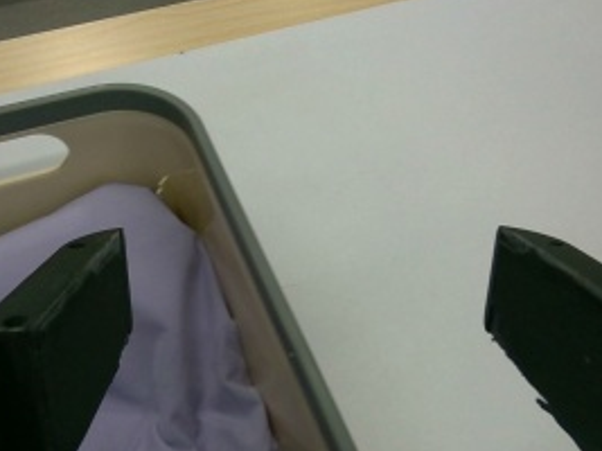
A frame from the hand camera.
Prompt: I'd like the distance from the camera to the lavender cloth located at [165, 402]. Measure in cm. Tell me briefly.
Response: Around 18.4 cm.

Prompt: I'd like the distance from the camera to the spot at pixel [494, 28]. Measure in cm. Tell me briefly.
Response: Around 41.0 cm.

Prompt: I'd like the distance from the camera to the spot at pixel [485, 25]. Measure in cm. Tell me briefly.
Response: Around 41.2 cm.

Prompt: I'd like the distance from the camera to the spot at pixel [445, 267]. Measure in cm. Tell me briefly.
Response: Around 26.8 cm.

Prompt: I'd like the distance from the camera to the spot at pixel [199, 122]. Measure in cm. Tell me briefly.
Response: Around 18.8 cm.

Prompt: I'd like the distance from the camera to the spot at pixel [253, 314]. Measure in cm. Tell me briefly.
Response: Around 18.0 cm.

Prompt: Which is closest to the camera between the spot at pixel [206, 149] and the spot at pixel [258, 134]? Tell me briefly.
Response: The spot at pixel [206, 149].

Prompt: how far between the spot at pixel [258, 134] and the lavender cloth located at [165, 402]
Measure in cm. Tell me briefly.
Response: Roughly 18.3 cm in a straight line.

